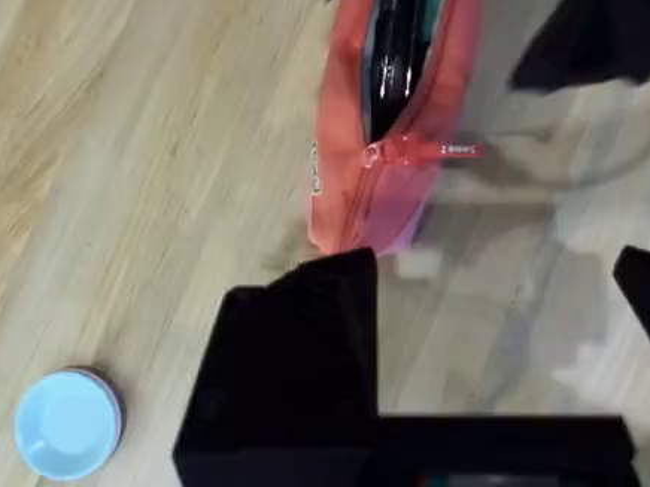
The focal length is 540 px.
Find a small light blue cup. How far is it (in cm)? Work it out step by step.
Location: (69, 423)
Edges: (14, 423), (124, 423)
Size in the image = 124 − 14 = 110 px
Real size ≈ 8.5 cm
Distance from the camera = focal length × real size ÷ size in the image = 540 × 8.5 ÷ 110 = 41.7 cm
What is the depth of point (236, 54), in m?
0.427
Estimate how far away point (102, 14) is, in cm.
44.0
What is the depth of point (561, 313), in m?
0.394
